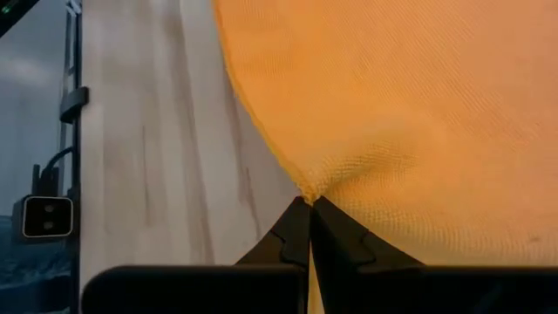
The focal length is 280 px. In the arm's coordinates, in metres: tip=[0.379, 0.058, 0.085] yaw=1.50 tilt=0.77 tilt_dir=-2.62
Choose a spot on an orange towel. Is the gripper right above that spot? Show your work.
Orange towel: pixel (396, 90)
Where the gripper would land: (362, 216)
Error right in the image ≈ 0.030 m
Error up in the image ≈ 0.079 m
Image right, in the arm's axes = (cos(yaw), sin(yaw)) = (cos(1.50), sin(1.50)) = (0.071, 0.997)
Image up, in the arm's axes = (-sin(yaw), cos(yaw)) = (-0.997, 0.071)
Move = error right × image right + error up × image up = 0.030 × (0.071, 0.997) + 0.079 × (-0.997, 0.071) = (-0.077, 0.036) m
New position = tip + move = (0.379, 0.058) + (-0.077, 0.036) = (0.302, 0.094) m
Distance to move = √((-0.077)² + 0.036²) = 0.085 m
Lined up (within 0.02 m)? 0.085 ≥ 0.02, so no
